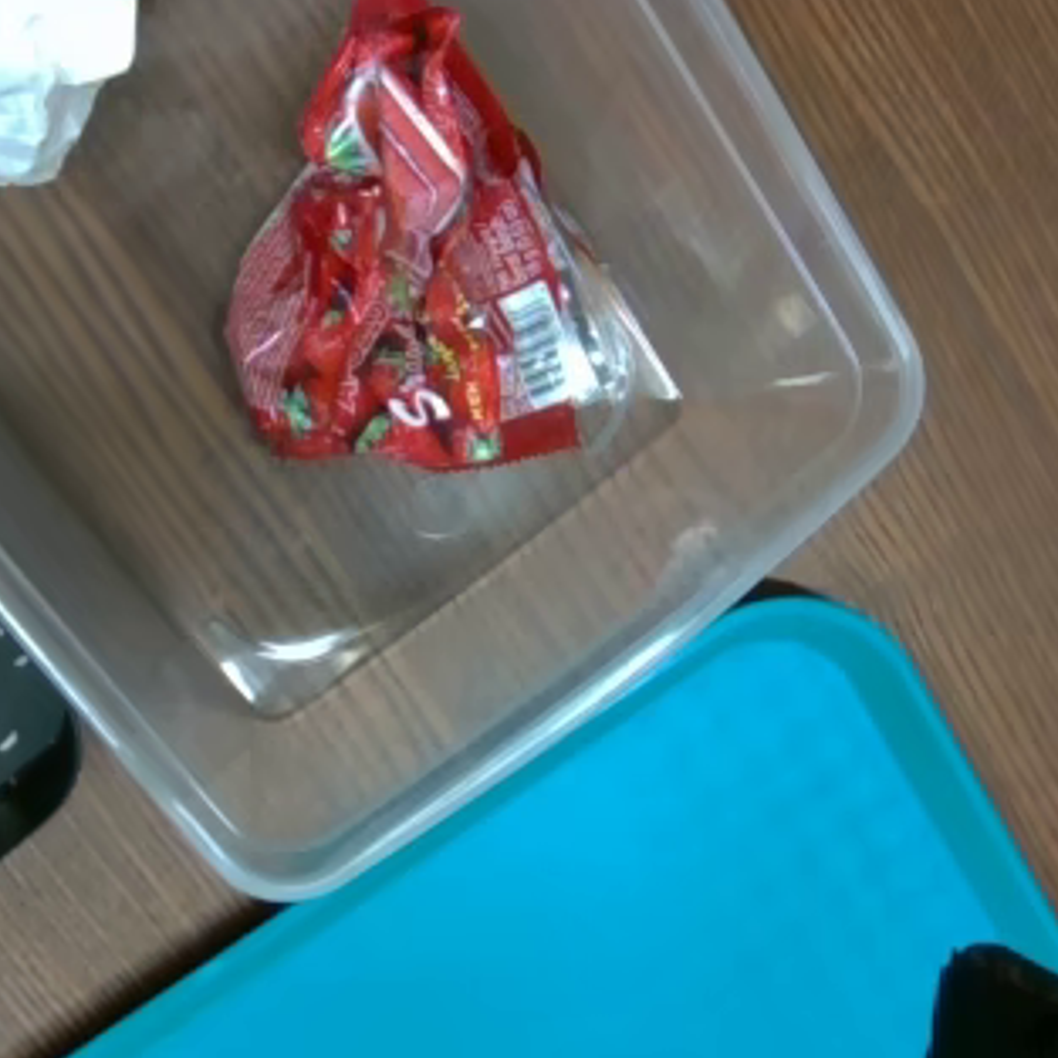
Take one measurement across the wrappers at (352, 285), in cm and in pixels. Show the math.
Physical size ≈ 9.5 cm
Edges: (232, 356), (539, 177)
Apparent size = sqrt((539 - 232)^2 + (356 - 177)^2) = 355 px
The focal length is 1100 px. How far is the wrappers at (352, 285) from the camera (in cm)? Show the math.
Distance = focal length * physical size / apparent size = 1100 * 9.5 / 355 = 29.4 cm
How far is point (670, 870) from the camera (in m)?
0.346
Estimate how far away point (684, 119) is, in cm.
24.1
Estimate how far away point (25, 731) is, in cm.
30.7
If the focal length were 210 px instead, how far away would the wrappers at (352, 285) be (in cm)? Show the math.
Distance = focal length * physical size / apparent size = 210 * 9.5 / 355 = 5.6 cm
